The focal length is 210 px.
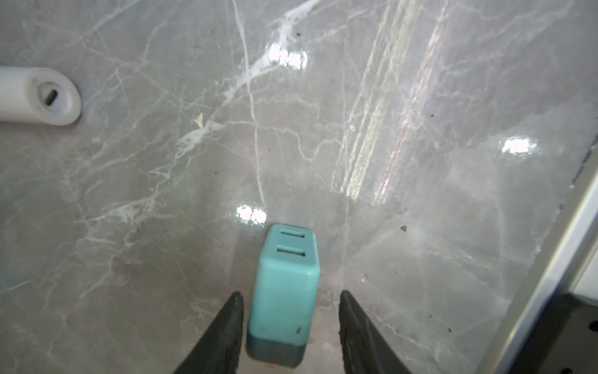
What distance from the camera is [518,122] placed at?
0.104 m

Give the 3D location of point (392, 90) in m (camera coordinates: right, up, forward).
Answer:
(0.050, 0.044, 0.105)

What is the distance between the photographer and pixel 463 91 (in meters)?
0.103

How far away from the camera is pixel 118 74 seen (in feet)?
0.363

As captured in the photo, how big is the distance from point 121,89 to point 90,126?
28 mm

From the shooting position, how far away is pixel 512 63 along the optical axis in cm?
9.9

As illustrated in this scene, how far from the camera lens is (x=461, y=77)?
0.334 feet

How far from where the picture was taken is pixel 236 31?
0.104 meters

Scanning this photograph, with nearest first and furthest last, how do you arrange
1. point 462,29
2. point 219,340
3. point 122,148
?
point 219,340
point 462,29
point 122,148

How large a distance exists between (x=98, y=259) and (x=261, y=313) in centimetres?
12.0

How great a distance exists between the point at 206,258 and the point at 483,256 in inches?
6.36

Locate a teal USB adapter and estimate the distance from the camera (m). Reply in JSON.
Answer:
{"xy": [284, 284], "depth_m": 0.085}

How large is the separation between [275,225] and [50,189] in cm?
13.7

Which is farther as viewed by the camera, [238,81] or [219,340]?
[238,81]

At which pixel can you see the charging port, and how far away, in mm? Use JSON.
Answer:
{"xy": [51, 98], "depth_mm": 102}

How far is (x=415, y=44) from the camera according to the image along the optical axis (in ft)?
0.329

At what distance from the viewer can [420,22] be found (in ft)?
0.323

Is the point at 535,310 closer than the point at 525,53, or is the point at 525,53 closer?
the point at 525,53

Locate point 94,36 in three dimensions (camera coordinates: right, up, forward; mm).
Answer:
(-102, 71, 108)
